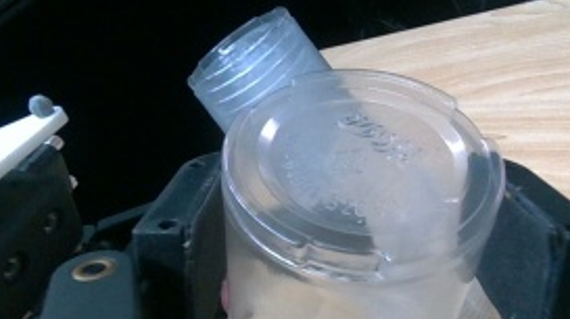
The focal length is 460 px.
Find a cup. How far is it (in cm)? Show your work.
Pixel: (364, 172)
Edges: (225, 242), (482, 245)
Apparent size = sqrt((482 - 225)^2 + (245 - 242)^2) = 257 px
Actual size: about 5.2 cm
Distance from the camera = focal length * actual size / apparent size = 460 * 5.2 / 257 = 9.3 cm
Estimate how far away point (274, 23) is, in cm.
17.4
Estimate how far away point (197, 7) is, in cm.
119.4
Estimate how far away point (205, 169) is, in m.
0.10
